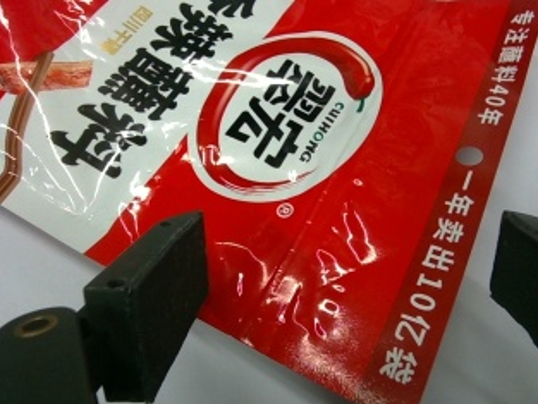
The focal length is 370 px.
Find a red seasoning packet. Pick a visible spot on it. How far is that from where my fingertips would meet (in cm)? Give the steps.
Where the fingertips would meet: pixel (346, 234), depth ≈ 11.2 cm
Red seasoning packet: pixel (303, 117), depth ≈ 13.4 cm
Forward = object depth − fingertip depth = 13.4 − 11.2 = 2.2 cm
Right of the fingertips ≈ -1.4 cm
Down from the fingertips ≈ -4.0 cm
Distance = √(forward² + right² + down²) = √(2.2² + (-1.4)² + (-4.0)²) = 4.8 cm
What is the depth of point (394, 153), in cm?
12.2
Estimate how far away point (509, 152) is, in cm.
13.8
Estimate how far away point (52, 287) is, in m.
0.119
